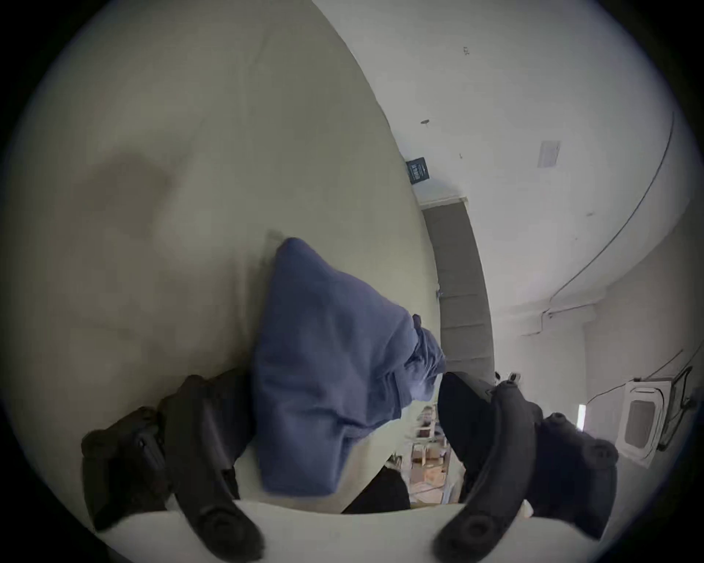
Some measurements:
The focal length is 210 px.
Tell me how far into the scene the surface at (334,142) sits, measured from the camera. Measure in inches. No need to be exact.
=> Roughly 8 inches
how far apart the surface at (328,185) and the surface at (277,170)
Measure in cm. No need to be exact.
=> Roughly 7 centimeters
